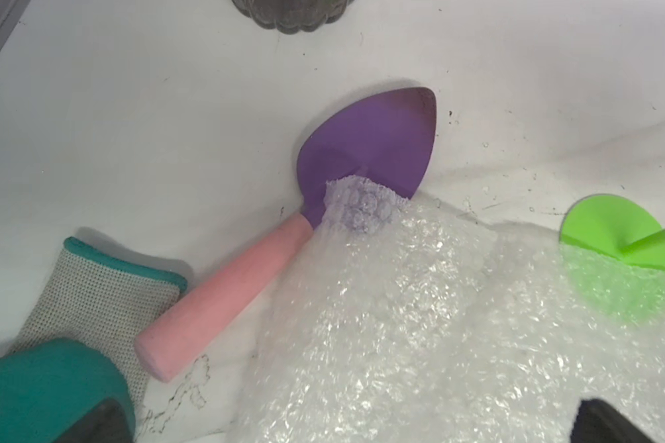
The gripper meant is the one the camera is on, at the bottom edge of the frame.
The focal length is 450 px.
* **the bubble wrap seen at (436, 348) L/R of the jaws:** right
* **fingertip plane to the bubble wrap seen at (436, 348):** 0.119 meters
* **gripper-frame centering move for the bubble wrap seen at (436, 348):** 0.043 meters to the right, then 0.106 meters down
